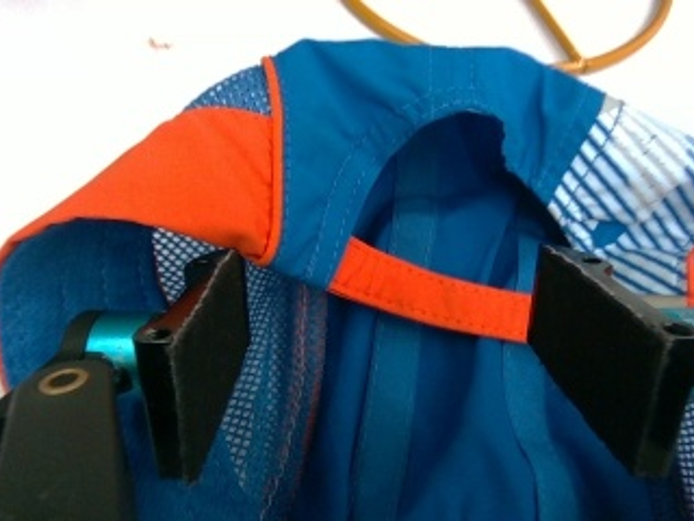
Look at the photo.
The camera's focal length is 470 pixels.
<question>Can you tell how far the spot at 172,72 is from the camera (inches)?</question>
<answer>The depth is 6.8 in.</answer>
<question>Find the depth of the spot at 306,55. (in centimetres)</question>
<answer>I'd estimate 10.3 cm.</answer>
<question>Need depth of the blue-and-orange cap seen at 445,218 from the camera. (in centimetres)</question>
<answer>14.0 cm.</answer>
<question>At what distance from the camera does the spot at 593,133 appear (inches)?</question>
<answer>Looks like 4.9 in.</answer>
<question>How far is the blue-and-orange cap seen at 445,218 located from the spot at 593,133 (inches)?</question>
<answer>That's roughly 1.7 in.</answer>
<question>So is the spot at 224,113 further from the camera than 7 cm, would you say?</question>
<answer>yes</answer>
